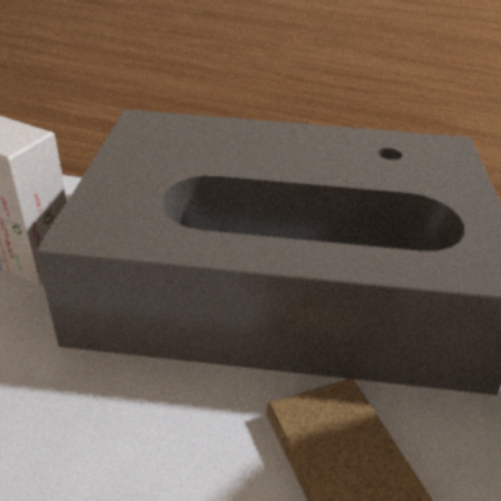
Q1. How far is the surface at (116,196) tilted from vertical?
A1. About 90°

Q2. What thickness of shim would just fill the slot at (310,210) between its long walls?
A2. About 4.0 centimetres

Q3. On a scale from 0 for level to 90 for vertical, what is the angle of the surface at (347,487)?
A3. About 0°

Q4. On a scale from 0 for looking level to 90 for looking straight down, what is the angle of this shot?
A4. About 39°

